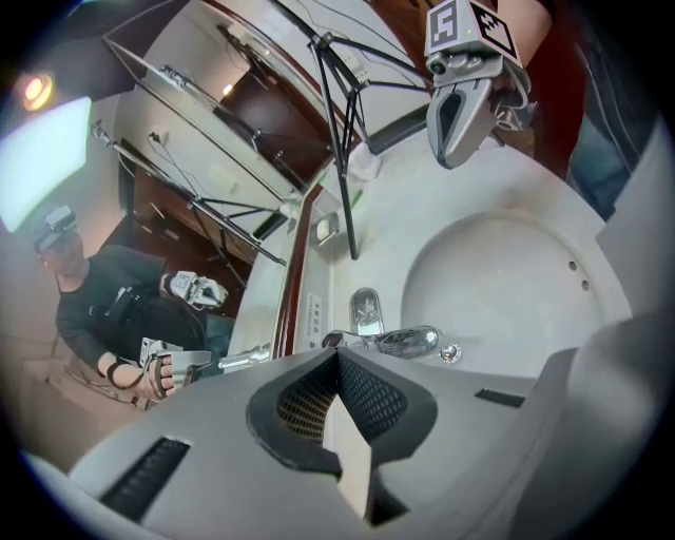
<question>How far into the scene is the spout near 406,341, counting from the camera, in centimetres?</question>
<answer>I'd say 16 centimetres.</answer>
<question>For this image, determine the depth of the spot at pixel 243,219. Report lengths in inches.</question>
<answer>The depth is 32 inches.</answer>
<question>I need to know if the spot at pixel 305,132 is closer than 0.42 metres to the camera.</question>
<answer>no</answer>
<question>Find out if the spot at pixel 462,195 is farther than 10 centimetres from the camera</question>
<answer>yes</answer>
